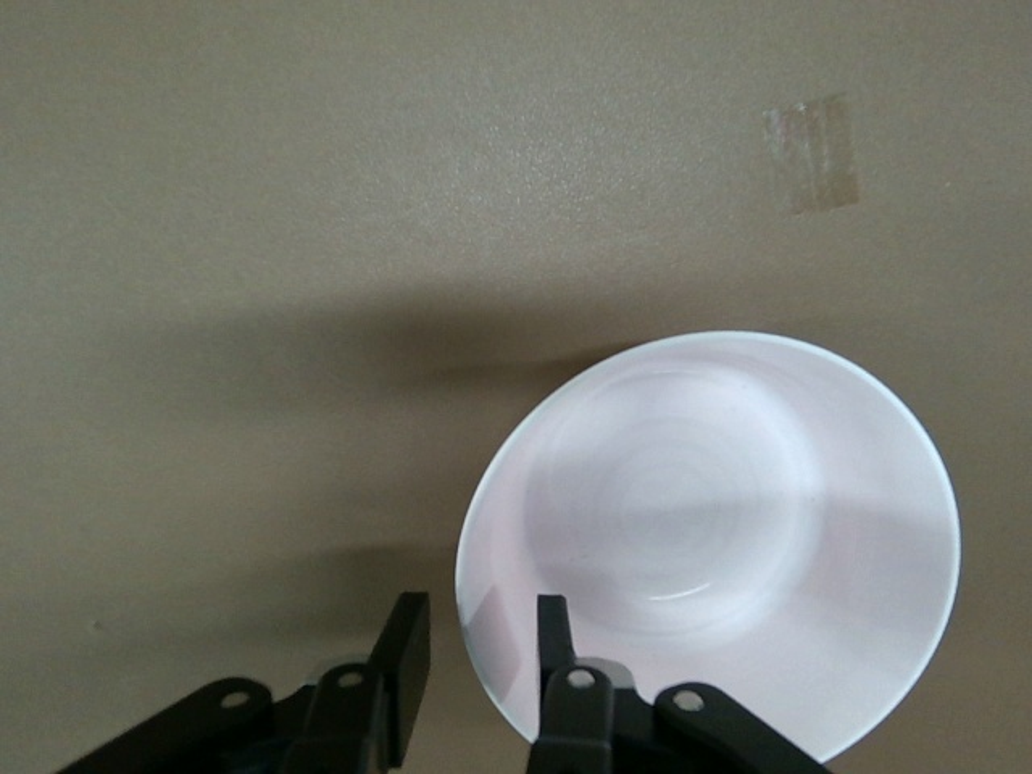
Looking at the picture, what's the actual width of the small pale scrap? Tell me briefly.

About 2.2cm across.

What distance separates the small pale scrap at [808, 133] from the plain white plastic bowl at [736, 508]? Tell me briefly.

roughly 10.8cm

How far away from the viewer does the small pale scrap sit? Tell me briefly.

16.7cm.

